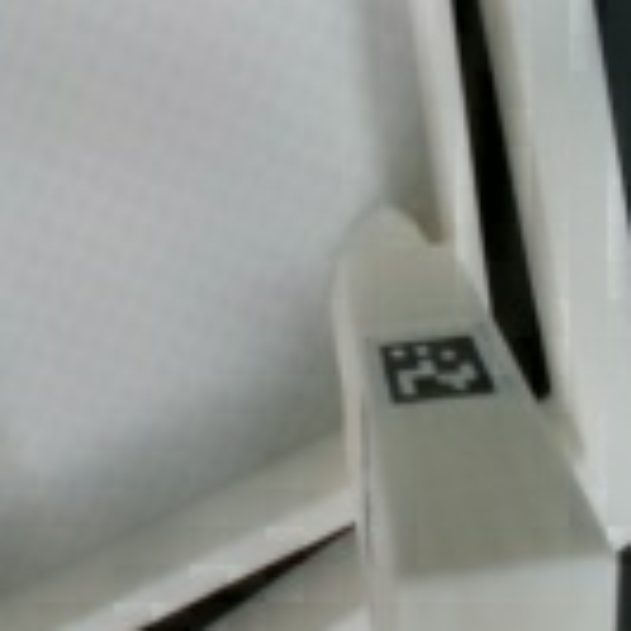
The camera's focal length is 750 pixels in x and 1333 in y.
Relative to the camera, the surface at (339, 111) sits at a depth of 22.2cm.
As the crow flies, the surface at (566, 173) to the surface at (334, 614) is 9.6cm.
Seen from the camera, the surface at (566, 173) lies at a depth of 20.2cm.
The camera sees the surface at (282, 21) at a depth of 21.7cm.
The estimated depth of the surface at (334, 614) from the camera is 22.2cm.
